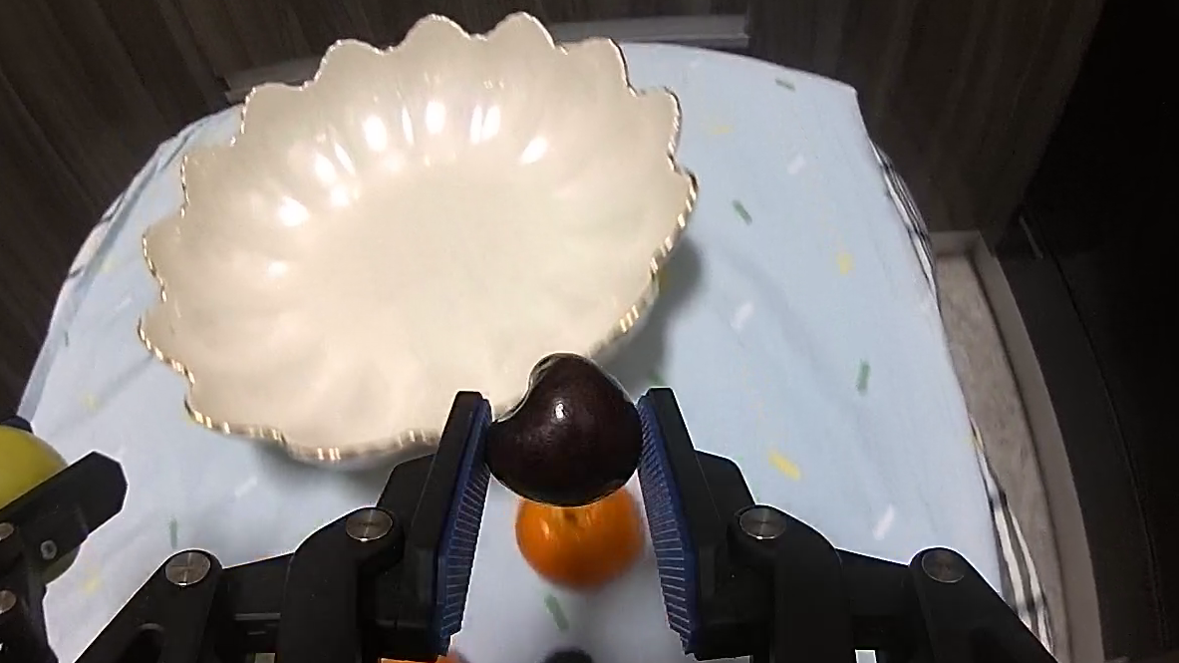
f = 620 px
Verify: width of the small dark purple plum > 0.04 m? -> Nope
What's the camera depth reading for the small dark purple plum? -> I'd estimate 0.103 m.
